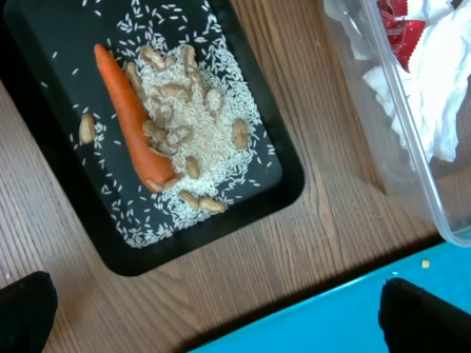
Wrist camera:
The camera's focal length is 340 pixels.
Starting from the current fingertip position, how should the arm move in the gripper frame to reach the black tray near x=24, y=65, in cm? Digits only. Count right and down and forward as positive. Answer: -17.3, -2.3, 24.1
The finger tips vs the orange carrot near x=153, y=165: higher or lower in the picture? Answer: Lower.
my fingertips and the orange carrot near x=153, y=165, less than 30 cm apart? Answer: Yes.
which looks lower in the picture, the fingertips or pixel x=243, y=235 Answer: The fingertips.
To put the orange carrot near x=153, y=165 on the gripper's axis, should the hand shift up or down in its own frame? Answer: down
